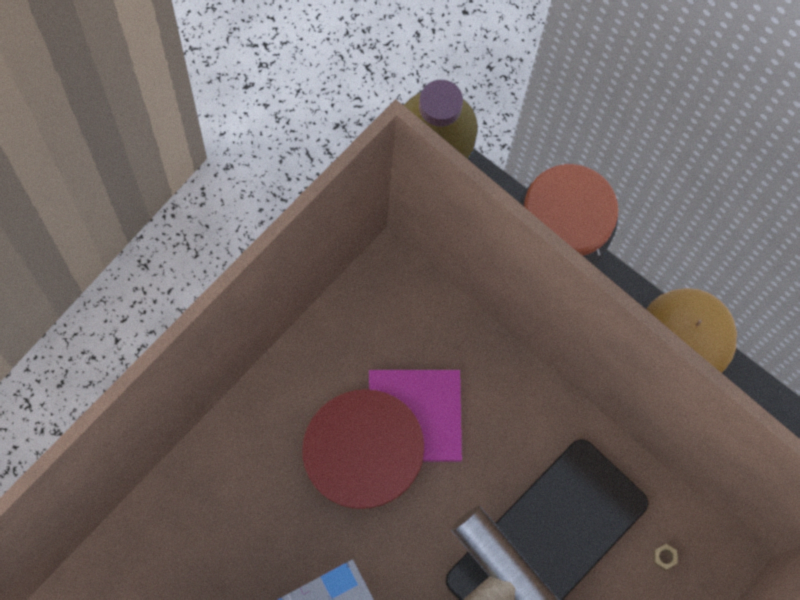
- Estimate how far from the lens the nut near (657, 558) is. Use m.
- 1.115 m
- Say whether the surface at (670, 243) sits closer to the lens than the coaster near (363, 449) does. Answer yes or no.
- no
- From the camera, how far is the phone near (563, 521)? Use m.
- 1.120 m
